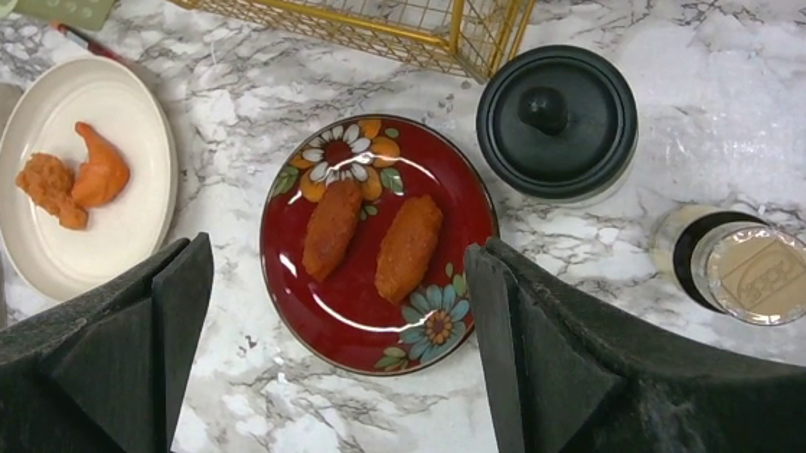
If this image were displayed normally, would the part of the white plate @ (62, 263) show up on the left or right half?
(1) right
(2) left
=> 2
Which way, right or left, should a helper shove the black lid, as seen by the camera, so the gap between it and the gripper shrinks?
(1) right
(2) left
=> 2
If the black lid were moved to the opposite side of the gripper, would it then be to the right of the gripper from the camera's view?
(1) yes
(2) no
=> 2
